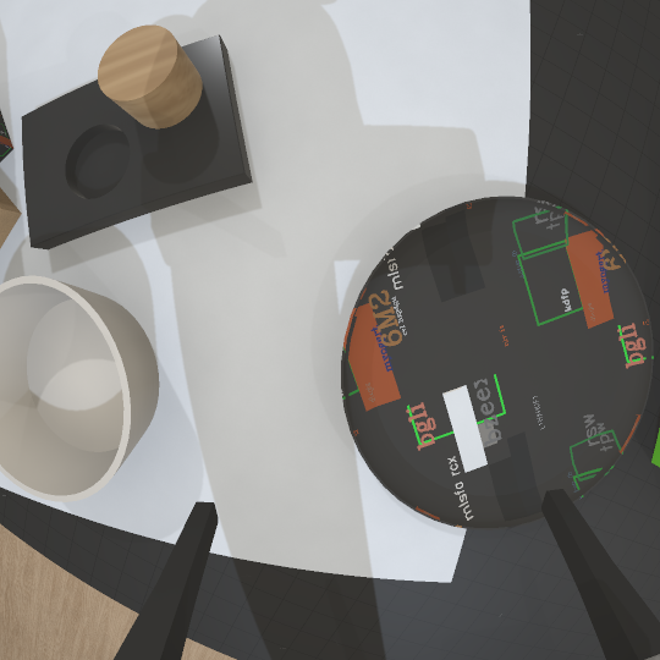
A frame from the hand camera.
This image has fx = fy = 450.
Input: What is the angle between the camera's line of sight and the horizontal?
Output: 85 deg.
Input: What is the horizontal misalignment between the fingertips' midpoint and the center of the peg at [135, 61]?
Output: 7.2 in.
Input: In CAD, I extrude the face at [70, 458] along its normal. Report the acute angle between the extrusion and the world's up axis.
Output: 80 deg.
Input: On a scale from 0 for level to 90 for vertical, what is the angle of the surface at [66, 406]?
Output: 0 deg.
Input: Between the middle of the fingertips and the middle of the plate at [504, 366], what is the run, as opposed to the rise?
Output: 2.8 in.
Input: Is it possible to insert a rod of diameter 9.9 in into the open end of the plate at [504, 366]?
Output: No.
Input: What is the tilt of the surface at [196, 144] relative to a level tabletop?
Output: 0 deg.
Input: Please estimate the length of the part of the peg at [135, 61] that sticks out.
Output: 1.4 in.
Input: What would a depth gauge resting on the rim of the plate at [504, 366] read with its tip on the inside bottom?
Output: 0.4 in.
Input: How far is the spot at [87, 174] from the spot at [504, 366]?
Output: 8.9 in.
